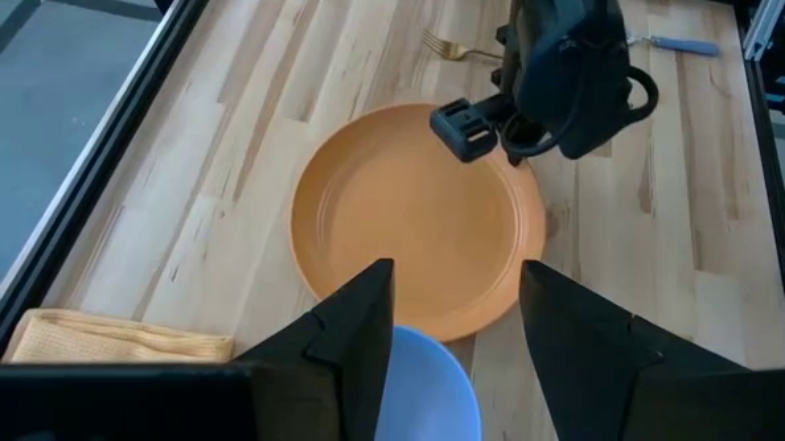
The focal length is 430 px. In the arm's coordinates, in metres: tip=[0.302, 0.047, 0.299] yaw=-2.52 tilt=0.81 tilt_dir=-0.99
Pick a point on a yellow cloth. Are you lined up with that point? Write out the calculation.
Yellow cloth: pixel (60, 336)
Going straight down, the gripper lands at: (424, 377)
Gap right in the image ≈ -0.316 m
Gap up in the image ≈ 0.032 m
Image right, in the arm's axes = (cos(yaw), sin(yaw)) = (cos(-2.52), sin(-2.52)) = (-0.813, -0.582)
Image up, in the arm's axes = (-sin(yaw), cos(yaw)) = (0.582, -0.813)
Move = gap right × image right + gap up × image up = -0.316 × (-0.813, -0.582) + 0.032 × (0.582, -0.813) = (0.276, 0.158) m
Target = tip + move = (0.302, 0.047) + (0.276, 0.158) = (0.578, 0.205) m
Distance to move = √(0.276² + 0.158²) = 0.318 m
Lined up (within 0.02 m)? 0.318 ≥ 0.02, so no
